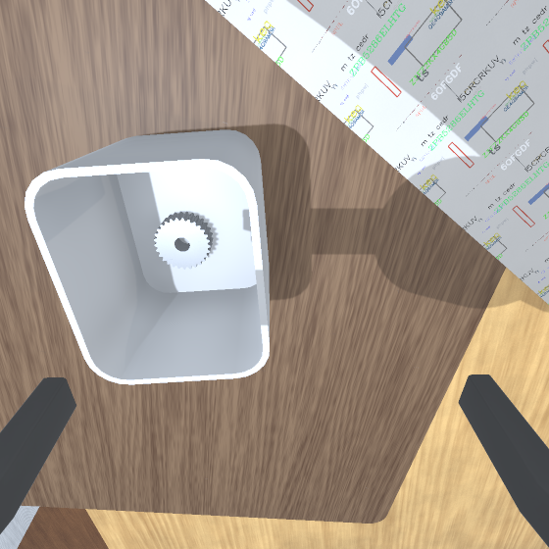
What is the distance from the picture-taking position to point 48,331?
0.268 m

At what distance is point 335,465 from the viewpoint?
13.73 inches

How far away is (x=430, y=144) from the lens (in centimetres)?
20.9

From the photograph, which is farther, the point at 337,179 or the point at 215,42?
the point at 337,179

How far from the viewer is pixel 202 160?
0.129 m

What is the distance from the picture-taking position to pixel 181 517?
387mm

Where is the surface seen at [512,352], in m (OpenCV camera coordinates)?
(0.188, 0.062, 0.286)

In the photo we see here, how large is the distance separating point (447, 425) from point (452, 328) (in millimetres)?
111

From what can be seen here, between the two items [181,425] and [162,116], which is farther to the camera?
[181,425]

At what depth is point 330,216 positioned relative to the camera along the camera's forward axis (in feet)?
0.752

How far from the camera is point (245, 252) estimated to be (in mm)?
237

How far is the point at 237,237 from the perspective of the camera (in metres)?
0.232

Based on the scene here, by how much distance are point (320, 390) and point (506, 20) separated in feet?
0.874

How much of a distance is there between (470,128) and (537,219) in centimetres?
7.9

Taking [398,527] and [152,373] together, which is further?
[398,527]

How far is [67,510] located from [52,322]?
1806 mm

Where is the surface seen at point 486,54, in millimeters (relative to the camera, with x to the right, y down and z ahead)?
(111, -115, 188)
